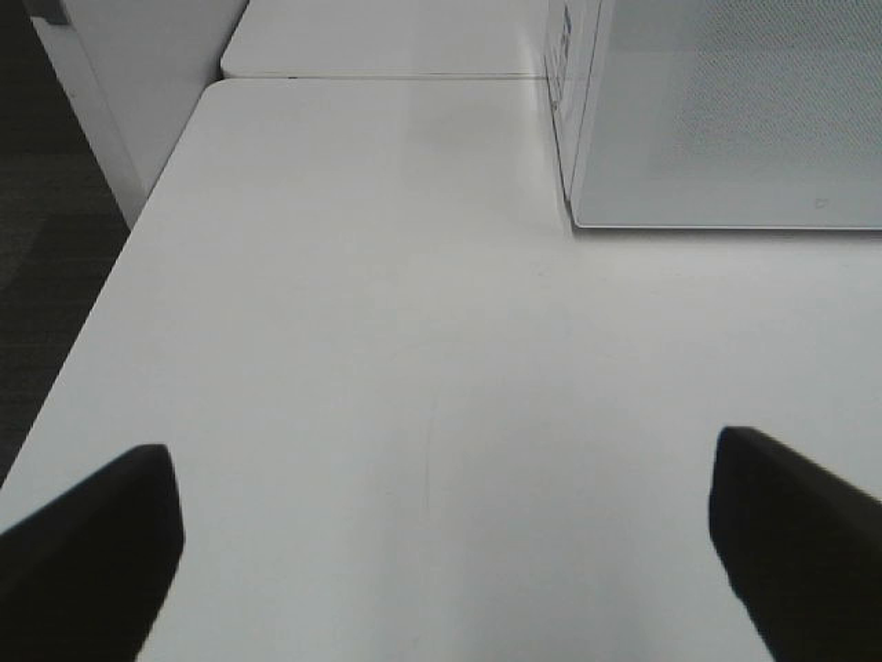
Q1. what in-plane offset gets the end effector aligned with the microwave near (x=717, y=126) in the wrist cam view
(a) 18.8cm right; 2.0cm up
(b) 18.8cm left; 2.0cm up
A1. a

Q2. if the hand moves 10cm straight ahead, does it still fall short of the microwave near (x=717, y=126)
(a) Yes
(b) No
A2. a

